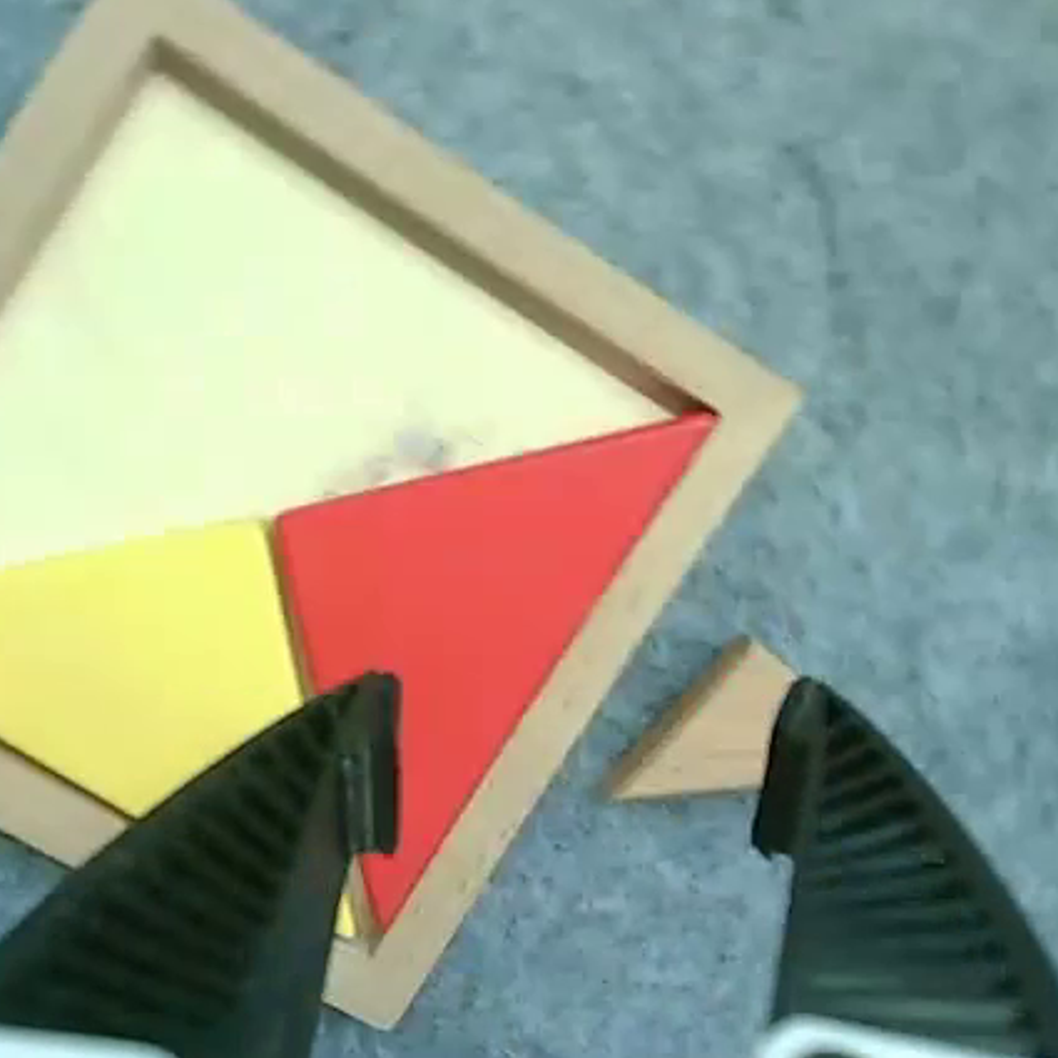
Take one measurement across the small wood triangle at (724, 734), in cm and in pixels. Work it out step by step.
True size ≈ 2.8 cm
Endpoints: (666, 798), (786, 668)
Apparent size = √((786 − 666)² + (798 − 668)²) = 177 px
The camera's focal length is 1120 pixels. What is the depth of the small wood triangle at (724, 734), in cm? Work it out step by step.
Distance = focal length × true size / apparent size = 1120 × 2.8 / 177 = 17.7 cm
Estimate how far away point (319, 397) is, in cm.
17.3
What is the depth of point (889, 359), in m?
0.181
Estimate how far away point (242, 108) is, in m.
0.165
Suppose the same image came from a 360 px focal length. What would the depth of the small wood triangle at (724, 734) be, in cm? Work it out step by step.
Distance = focal length × true size / apparent size = 360 × 2.8 / 177 = 5.7 cm
